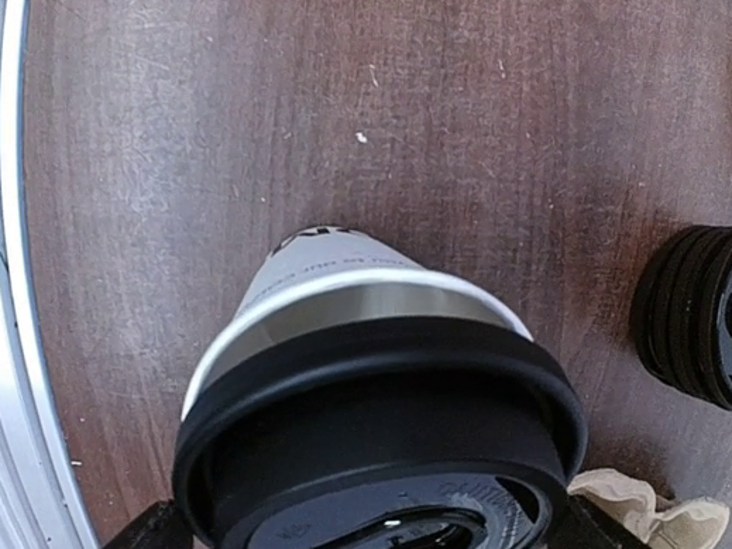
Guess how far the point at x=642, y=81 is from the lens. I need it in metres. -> 0.198 metres
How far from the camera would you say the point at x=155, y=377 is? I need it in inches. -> 8.3 inches
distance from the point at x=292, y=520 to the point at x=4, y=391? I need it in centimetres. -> 22.2 centimetres
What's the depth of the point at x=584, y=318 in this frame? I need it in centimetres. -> 23.0 centimetres
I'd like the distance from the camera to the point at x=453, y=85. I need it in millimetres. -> 190 millimetres
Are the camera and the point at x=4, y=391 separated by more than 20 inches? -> No
